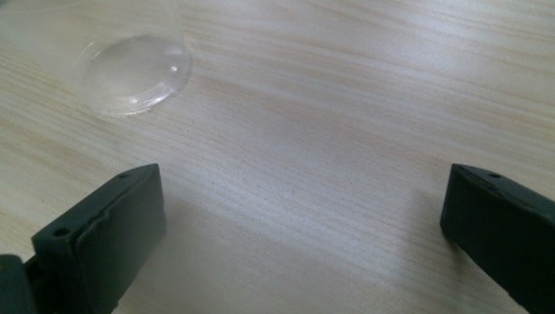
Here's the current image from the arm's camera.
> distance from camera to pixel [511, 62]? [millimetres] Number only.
137
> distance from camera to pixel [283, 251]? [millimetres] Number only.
99
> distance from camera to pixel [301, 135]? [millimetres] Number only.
119
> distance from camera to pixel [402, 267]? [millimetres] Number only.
96
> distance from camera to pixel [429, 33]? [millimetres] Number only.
145
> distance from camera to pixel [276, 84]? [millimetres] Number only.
131
